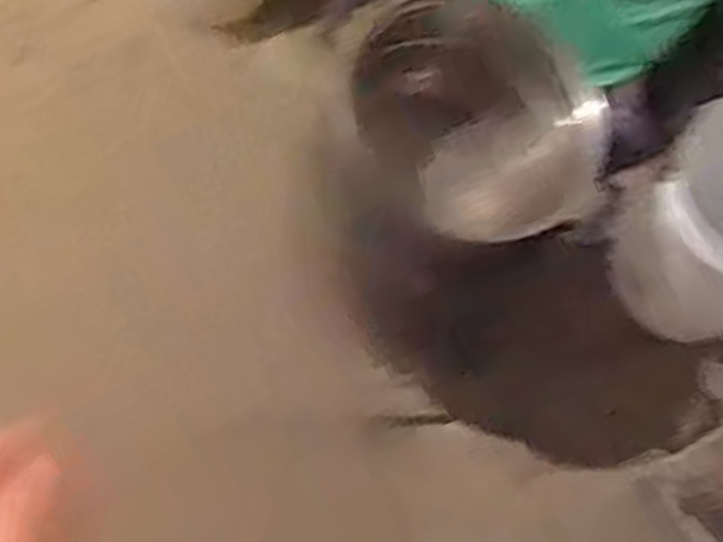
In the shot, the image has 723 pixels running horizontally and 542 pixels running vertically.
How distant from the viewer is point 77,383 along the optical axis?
1.690 metres

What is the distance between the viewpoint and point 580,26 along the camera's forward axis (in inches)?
59.56

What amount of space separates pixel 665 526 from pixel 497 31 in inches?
28.37

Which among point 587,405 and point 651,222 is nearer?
point 651,222

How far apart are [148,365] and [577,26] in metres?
0.935

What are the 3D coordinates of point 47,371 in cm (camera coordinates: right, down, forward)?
(-57.1, 18.3, 168.1)

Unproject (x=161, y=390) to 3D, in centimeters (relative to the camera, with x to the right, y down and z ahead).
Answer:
(-37.3, 22.4, 174.0)

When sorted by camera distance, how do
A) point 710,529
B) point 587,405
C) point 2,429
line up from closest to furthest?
point 710,529
point 2,429
point 587,405

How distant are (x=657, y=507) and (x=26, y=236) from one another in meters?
1.143

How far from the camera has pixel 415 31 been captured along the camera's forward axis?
1278mm

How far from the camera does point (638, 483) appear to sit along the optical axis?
54.11 inches

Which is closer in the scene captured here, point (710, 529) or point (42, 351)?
point (710, 529)

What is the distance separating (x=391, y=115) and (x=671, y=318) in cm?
56.5

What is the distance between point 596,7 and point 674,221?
35.4 centimetres

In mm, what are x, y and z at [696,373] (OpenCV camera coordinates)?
(583, 182, 1708)

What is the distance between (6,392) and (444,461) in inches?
31.11

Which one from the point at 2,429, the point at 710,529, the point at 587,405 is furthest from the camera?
the point at 587,405

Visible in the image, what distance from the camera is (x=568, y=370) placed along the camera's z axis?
183.8cm

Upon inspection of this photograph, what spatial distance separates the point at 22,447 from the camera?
161.8 centimetres

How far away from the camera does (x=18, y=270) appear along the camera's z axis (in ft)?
5.499

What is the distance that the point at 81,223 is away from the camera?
1.713m

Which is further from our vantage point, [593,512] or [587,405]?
[587,405]

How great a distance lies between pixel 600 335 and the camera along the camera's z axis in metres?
1.797
